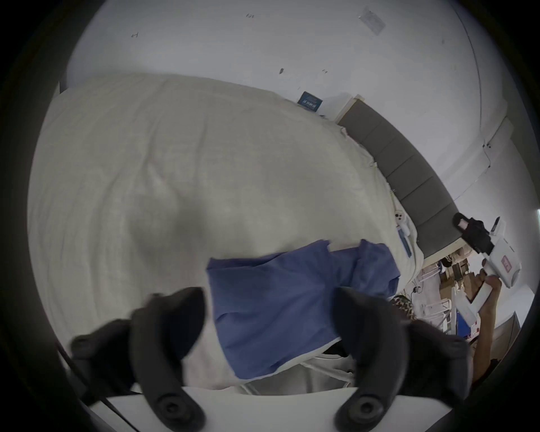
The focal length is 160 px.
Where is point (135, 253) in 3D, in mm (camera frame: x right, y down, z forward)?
(-175, 49, 155)

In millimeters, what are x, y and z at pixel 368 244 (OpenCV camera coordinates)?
(205, 60, 291)

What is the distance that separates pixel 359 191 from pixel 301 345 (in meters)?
0.536

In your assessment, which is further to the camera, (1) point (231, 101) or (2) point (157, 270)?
(1) point (231, 101)

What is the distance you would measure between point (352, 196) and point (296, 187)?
24.4 cm

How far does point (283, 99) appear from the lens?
818mm

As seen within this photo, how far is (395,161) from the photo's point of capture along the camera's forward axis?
0.679 m

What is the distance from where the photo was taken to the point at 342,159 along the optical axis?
0.606 meters

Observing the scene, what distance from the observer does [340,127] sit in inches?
37.46

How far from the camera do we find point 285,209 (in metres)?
0.316

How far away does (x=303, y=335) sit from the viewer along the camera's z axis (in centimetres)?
18.6

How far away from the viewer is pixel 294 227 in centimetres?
30.4

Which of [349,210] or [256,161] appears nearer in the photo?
[256,161]

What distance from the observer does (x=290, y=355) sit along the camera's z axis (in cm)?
16.7

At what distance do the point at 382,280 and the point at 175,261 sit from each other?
0.375m

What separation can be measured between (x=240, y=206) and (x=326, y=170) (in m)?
0.350

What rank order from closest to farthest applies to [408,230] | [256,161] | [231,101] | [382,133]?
[256,161], [231,101], [408,230], [382,133]

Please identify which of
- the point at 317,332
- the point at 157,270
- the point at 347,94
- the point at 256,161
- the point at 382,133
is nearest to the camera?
the point at 157,270

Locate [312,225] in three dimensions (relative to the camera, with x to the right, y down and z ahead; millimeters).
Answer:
(88, 20, 328)

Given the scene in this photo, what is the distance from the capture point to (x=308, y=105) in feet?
3.236

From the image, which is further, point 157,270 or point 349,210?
point 349,210

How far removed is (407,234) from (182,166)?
0.877m

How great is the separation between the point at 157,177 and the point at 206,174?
0.091 m
